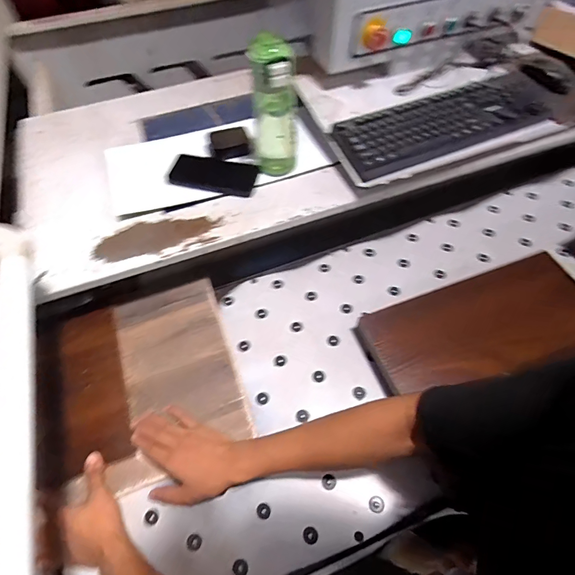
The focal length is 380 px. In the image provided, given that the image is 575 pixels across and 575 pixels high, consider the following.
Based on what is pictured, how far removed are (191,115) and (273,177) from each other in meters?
0.278

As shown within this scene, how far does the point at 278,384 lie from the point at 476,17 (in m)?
0.774

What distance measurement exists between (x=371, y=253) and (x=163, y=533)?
59.0 centimetres

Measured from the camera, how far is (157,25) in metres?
1.127

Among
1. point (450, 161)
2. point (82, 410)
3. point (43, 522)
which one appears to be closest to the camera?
point (43, 522)

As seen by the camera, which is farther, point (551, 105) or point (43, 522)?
point (551, 105)

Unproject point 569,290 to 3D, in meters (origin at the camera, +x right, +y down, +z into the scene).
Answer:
(0.452, 0.005, 0.609)

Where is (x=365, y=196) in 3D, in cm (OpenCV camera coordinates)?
(14.1, -16.7, 69.2)

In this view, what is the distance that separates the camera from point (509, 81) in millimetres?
741

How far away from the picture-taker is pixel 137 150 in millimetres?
749

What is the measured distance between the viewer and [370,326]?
644 mm

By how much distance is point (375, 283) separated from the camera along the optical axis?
0.738 metres

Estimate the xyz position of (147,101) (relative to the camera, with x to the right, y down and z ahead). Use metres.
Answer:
(-0.321, -0.428, 0.871)

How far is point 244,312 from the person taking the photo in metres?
0.712

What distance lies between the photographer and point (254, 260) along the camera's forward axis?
871 millimetres

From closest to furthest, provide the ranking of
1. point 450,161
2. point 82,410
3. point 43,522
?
point 43,522 → point 82,410 → point 450,161

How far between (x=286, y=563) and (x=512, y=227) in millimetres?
722

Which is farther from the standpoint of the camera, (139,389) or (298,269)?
(298,269)

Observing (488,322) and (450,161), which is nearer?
(488,322)

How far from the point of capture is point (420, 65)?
0.788 m

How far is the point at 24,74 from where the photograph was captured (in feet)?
3.409

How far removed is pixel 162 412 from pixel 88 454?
0.386ft

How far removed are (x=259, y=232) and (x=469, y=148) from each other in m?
0.417
